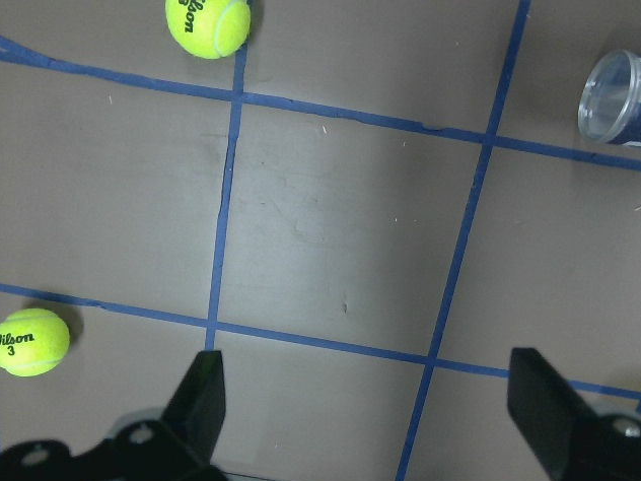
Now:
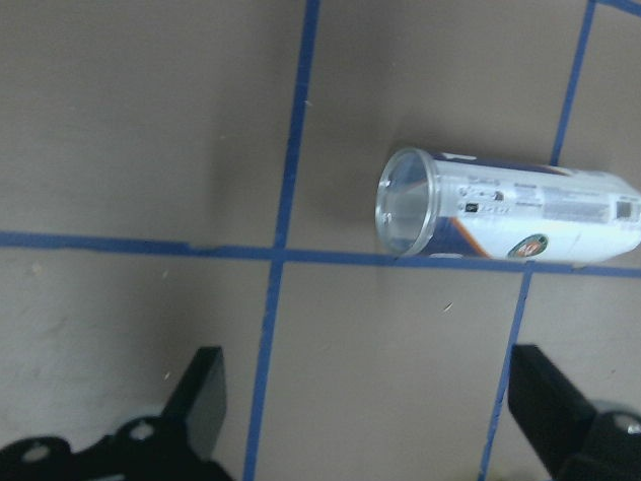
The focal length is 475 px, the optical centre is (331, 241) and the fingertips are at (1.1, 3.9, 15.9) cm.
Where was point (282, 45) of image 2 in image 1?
out of view
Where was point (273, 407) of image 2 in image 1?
[470, 262]
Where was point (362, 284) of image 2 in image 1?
[558, 174]
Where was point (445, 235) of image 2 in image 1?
[640, 124]
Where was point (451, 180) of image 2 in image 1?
out of view
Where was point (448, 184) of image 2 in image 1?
out of view
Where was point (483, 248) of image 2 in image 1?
out of view
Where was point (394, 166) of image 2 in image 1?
[601, 69]
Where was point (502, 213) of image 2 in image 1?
out of view
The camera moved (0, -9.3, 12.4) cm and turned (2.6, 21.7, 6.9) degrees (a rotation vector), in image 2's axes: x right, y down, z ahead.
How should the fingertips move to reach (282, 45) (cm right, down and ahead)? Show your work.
In image 1: out of view, so can't triangulate
Depth ≈ 32.3 cm
Right of the camera = (x - centre x) · depth / focal length = (282 - 331) · 32.3 / 475 = -3.3 cm
Down from the camera = (y - centre y) · depth / focal length = (45 - 241) · 32.3 / 475 = -13.3 cm
From the fingertips = (right, down, depth) - fingertips = (-3.3, -13.3, 32.3) - (1.1, 3.9, 15.9) = (-4.4, -17.2, 16.4) cm
Would closing now pinch that exact spot? no
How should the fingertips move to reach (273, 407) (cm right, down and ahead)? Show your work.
In image 1: (470, 262)
Lens distortion: small
With the camera's turn undone = (470, 262) rotated by (-2.6, -21.7, -6.9) degrees = (289, 277)
Parallax in y = 277 - 407 = -130 px
Pixels from centre = 277 - 241 = 36 px
Depth = (focal length · move down - pixels from centre · move ahead) / parallax = (475 · (-9.3) - 36 · 12.4) / (-130) = (-4417.5 - 446.4) / (-130) = -4863.9 / (-130) = 37.4 cm
Right of the camera = (x - centre x) · depth / focal length = (273 - 331) · 37.4 / 475 = -4.6 cm
Down from the camera = (y - centre y) · depth / focal length = (407 - 241) · 37.4 / 475 = 13.1 cm
From the fingertips = (right, down, depth) - fingertips = (-4.6, 13.1, 37.4) - (1.1, 3.9, 15.9) = (-5.7, 9.2, 21.5) cm
Would closing now pinch that exact spot? no
